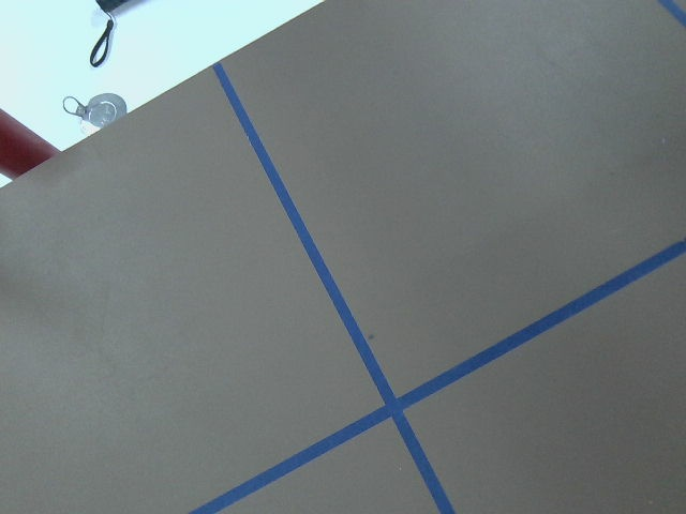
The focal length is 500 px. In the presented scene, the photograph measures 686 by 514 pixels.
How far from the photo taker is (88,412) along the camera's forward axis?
46.3 cm

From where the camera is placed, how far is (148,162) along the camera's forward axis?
1.801 ft

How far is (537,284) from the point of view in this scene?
1.421 feet

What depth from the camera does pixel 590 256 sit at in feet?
1.422

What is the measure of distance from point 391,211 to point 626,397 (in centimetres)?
25.1

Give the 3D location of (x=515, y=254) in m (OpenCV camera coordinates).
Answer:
(0.154, -0.004, 0.446)

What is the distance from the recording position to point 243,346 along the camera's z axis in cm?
45.9

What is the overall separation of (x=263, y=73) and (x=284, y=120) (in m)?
0.071

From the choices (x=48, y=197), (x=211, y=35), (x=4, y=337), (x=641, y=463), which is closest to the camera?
(x=641, y=463)

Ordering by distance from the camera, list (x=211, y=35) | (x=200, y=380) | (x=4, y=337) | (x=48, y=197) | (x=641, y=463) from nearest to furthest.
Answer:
(x=641, y=463) < (x=200, y=380) < (x=4, y=337) < (x=48, y=197) < (x=211, y=35)

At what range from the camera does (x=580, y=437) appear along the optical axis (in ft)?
1.273

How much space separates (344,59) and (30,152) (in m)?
0.378

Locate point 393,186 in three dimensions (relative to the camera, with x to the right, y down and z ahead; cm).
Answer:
(5.0, -7.1, 48.9)

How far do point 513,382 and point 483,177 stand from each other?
0.630 ft

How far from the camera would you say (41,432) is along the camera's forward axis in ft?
1.525

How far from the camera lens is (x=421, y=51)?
537mm

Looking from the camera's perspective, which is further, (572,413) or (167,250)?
(167,250)

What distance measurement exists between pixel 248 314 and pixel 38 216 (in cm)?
27.9

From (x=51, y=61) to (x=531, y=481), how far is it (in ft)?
2.826

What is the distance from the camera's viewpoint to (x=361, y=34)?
1.831 feet

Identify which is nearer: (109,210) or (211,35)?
(109,210)

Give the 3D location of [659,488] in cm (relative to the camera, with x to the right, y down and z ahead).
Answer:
(23.5, 17.1, 36.7)

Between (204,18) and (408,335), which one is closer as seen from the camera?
(408,335)
